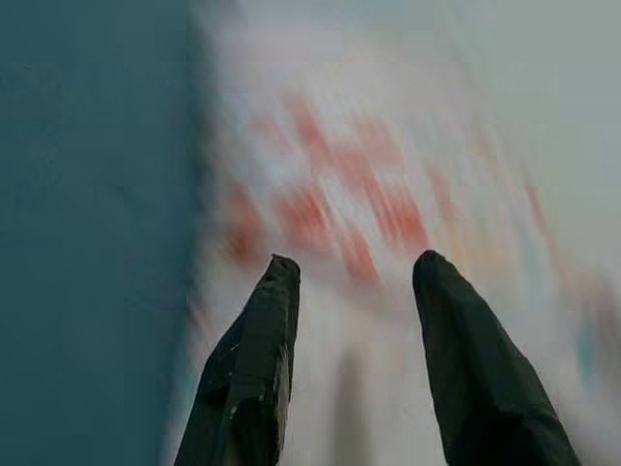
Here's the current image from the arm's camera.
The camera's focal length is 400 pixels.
Question: Looking at this photo, what's the depth of the surface at x=283, y=320?
Answer: 7.7 centimeters from the camera.

Question: distance from camera to the surface at x=429, y=336?
Answer: The surface at x=429, y=336 sits about 8.9 centimeters away.

Question: how about the surface at x=134, y=376, is it farther than 26 centimeters from the camera
Answer: No.

Question: Which one's nearer, the surface at x=510, y=400 or the surface at x=145, y=449?
Answer: It's the surface at x=510, y=400.

Question: What depth would a depth sensor at the camera report for the surface at x=471, y=308?
Answer: Roughly 8.0 centimeters from the viewpoint.

Question: depth from camera for the surface at x=426, y=344
Answer: Somewhere near 9.3 centimeters.

Question: How far is it from the surface at x=134, y=376 over to the surface at x=471, y=308?
Answer: That's roughly 18.1 centimeters.

